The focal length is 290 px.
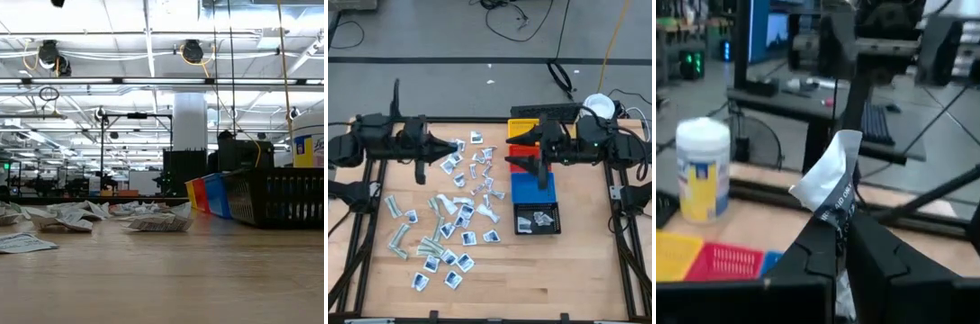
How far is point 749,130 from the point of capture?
2072 mm

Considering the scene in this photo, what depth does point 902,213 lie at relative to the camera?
2.419ft

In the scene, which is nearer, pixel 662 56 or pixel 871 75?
pixel 871 75

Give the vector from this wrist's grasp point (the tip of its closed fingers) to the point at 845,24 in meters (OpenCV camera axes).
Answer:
(0.017, -0.137, 0.140)

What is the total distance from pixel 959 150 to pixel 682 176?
373.6 centimetres

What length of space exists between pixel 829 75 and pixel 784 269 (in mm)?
234

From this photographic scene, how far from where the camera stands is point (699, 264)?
0.503 meters

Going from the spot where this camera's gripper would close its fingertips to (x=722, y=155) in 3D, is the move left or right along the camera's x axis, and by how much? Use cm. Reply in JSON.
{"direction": "left", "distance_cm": 20.2}

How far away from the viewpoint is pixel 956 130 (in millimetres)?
4454

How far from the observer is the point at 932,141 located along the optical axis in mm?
3859

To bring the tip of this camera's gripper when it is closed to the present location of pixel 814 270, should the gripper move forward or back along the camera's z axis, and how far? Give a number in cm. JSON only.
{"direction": "back", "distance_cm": 4.9}

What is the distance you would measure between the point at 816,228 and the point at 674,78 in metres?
5.373

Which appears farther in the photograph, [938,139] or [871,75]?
[938,139]

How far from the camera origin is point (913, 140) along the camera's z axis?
1.144 meters

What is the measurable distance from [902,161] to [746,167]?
0.531 meters

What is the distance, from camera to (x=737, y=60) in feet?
3.414

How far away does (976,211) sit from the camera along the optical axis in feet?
2.367

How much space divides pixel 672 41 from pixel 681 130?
4.739 meters

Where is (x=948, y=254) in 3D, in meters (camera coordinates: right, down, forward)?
(0.305, 0.217, 0.689)

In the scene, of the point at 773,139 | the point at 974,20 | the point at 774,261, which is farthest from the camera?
the point at 773,139

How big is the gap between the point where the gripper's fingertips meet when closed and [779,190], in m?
0.693

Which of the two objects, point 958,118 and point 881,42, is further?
point 958,118

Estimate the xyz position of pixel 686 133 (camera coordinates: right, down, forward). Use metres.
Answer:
(-0.259, -0.056, 0.566)

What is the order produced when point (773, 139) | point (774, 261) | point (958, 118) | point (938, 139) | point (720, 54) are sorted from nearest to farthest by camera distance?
point (774, 261) < point (773, 139) < point (938, 139) < point (958, 118) < point (720, 54)

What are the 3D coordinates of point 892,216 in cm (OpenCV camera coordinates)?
(18.9, 13.7, 74.0)

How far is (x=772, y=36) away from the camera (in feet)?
3.705

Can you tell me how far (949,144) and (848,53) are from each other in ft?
13.019
